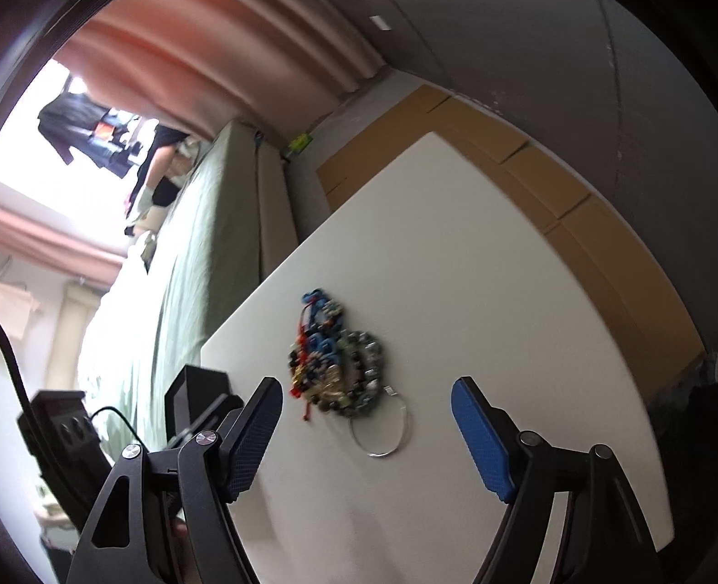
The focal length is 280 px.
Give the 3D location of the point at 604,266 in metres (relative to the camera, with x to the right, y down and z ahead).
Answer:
(0.511, -0.064, 0.420)

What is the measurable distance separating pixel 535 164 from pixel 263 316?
74.5 cm

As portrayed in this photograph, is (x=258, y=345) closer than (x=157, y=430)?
Yes

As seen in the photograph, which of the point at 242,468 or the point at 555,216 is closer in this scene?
the point at 242,468

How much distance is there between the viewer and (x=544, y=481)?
48 mm

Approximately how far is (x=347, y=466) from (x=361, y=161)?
3.618ft

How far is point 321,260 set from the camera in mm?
268

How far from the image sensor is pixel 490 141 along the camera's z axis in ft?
2.300

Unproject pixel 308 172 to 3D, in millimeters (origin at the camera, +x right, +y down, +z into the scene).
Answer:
(-250, -597, 1303)

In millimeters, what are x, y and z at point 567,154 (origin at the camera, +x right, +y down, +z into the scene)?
(517, -354, 497)

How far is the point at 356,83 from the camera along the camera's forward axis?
1231 millimetres

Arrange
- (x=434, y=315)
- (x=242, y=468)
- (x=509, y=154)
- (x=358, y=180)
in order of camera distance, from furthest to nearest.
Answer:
(x=358, y=180) → (x=509, y=154) → (x=434, y=315) → (x=242, y=468)

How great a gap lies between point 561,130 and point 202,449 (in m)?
0.779

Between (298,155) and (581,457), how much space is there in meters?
1.699

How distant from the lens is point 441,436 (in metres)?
0.145

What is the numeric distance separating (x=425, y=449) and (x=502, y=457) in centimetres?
9.9

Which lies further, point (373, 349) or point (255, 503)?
point (255, 503)

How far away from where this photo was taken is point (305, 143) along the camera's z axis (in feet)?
4.755

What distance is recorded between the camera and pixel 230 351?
33.1 cm

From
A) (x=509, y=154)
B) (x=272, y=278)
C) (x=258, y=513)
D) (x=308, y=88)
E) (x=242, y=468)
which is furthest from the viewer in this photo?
(x=308, y=88)

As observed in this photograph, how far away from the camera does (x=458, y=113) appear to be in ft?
2.691

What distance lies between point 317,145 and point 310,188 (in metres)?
0.339

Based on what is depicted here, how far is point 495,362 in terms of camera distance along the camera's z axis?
0.461 ft
